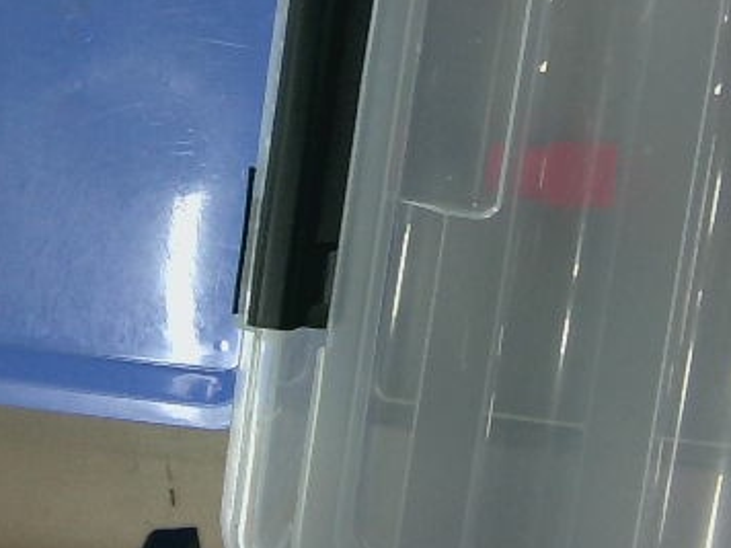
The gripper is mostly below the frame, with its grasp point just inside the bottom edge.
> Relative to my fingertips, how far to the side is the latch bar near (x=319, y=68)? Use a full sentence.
Lining my fingers up with the latch bar near (x=319, y=68) takes a sideways move of 49 mm to the left.
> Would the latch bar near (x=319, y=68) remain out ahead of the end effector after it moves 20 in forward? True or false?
False
